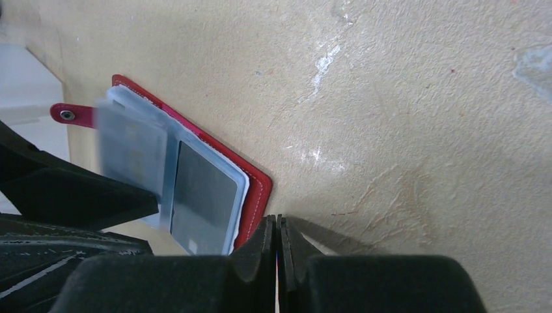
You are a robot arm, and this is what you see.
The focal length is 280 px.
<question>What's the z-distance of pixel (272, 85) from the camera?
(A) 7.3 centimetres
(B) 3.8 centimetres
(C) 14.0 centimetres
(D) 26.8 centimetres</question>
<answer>C</answer>
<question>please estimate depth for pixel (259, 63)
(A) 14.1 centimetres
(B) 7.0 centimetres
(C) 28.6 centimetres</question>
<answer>A</answer>
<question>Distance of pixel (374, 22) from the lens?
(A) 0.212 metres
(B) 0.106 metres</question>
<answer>B</answer>
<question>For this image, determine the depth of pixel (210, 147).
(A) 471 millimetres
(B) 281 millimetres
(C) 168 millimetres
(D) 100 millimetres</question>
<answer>C</answer>
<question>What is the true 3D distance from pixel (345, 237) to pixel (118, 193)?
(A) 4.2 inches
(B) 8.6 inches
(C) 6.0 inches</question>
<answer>C</answer>
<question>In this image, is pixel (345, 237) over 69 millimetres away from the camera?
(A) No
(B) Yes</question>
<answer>B</answer>
